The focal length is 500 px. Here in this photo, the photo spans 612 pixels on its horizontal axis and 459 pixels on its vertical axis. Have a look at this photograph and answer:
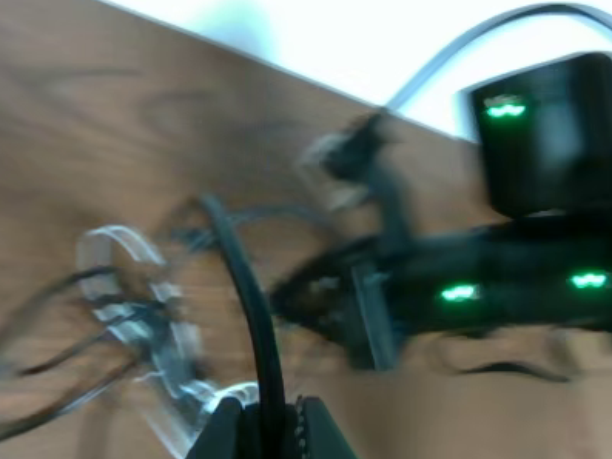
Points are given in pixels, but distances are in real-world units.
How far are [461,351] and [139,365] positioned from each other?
454mm

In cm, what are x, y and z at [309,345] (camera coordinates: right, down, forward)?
(0.2, 11.2, 48.0)

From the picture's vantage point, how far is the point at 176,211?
423 millimetres

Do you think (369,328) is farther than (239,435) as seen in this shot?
Yes

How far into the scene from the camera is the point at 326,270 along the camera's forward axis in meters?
0.302

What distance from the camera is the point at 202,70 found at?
1.639 ft

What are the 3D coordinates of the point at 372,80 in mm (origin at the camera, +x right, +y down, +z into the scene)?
(83, -189, 651)

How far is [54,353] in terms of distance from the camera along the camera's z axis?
12.58 inches

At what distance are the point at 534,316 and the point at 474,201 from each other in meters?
0.617

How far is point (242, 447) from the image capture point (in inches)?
3.06

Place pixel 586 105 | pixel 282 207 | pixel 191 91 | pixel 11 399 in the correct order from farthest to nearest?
pixel 282 207 → pixel 191 91 → pixel 11 399 → pixel 586 105

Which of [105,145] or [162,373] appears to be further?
[105,145]

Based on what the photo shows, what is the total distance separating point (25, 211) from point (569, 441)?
2.781 ft

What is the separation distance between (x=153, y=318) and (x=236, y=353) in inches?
3.20

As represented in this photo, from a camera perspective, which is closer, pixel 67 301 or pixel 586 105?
pixel 586 105

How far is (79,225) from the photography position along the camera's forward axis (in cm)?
36.0

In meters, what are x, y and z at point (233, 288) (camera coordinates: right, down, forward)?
(-0.064, 0.053, 0.438)

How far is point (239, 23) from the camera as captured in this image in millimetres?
507

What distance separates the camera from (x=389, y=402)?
0.534m

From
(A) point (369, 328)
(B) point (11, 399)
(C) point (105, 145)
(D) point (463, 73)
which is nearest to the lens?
(A) point (369, 328)

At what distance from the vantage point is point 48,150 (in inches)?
14.22

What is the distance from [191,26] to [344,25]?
16.0 centimetres

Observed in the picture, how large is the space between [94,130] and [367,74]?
363 mm
